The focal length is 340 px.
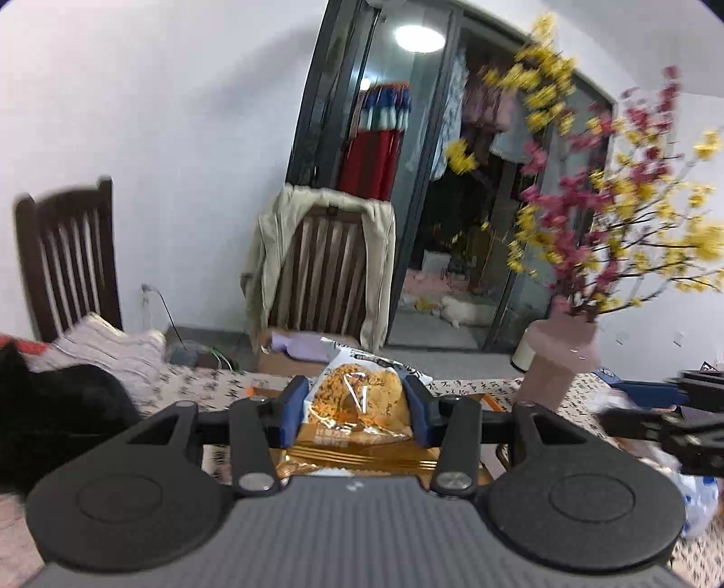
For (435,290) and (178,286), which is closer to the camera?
(178,286)

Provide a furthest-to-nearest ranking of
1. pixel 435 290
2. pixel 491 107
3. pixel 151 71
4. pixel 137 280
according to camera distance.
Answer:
pixel 435 290 → pixel 491 107 → pixel 137 280 → pixel 151 71

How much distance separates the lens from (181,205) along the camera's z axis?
4.694ft

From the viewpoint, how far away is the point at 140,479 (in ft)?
0.166

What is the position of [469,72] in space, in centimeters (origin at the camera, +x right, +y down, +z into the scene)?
(85.9, -173.7, 204.5)

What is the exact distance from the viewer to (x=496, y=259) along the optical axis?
11.426 feet

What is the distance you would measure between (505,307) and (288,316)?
176.8 cm

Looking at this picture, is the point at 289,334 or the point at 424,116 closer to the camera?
the point at 289,334

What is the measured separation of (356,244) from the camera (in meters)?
1.224

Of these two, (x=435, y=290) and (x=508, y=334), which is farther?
(x=435, y=290)

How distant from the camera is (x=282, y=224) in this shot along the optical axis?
1122 mm

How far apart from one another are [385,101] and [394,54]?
817 millimetres

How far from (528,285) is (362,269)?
1.756 meters

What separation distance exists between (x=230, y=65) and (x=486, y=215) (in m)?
3.273

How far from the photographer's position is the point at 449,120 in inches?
82.43

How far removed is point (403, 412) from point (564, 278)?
1.353ft

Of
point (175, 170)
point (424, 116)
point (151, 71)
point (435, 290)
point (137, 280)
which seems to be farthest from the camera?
point (435, 290)

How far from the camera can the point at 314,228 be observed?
3.910ft

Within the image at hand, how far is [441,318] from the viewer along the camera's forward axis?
9.776ft

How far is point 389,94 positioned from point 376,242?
0.577m

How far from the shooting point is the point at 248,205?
1578 millimetres

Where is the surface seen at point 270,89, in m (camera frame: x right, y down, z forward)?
(-0.424, -1.036, 1.391)

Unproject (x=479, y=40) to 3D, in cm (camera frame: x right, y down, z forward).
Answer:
(80.3, -169.5, 160.8)
